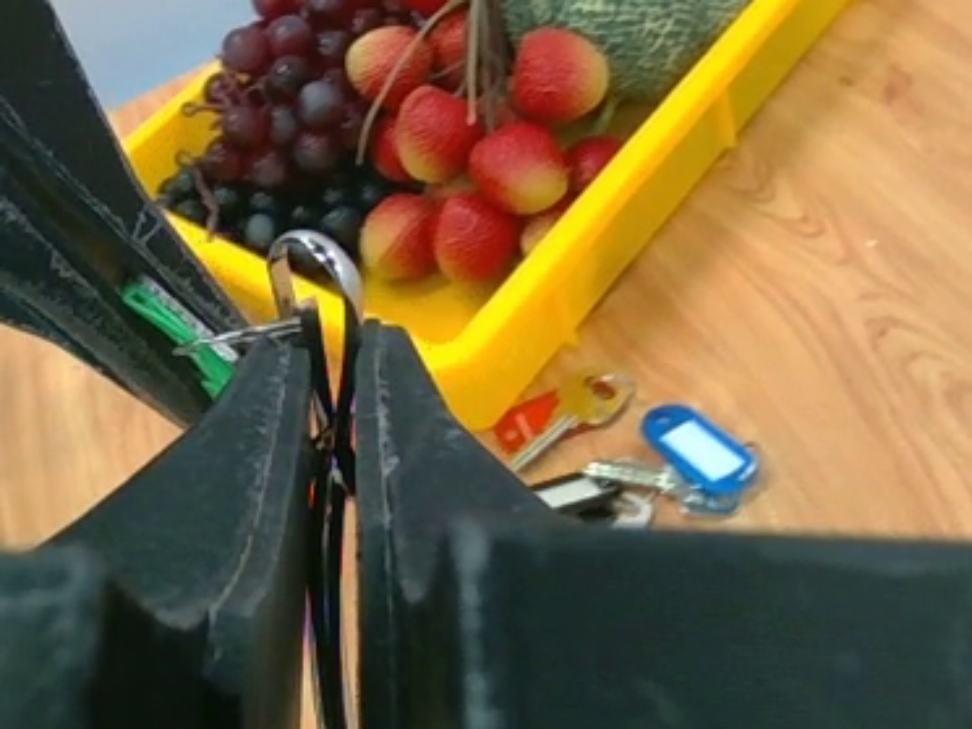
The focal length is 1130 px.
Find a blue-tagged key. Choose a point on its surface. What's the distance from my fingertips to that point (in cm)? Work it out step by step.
Where the fingertips would meet: pixel (288, 352), depth: about 14.9 cm
Blue-tagged key: pixel (701, 450), depth: about 39.2 cm
Forward = object depth - fingertip depth = 39.2 - 14.9 = 24.3 cm
Right of the fingertips: about 13.5 cm
Down from the fingertips: about 6.4 cm
Straight-line distance = sqrt(forward^2 + right^2 + down^2) = sqrt(24.3^2 + 13.5^2 + 6.4^2) = 28.5 cm
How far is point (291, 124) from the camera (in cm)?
50.0
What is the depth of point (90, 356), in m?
0.163
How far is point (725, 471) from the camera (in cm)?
38.3
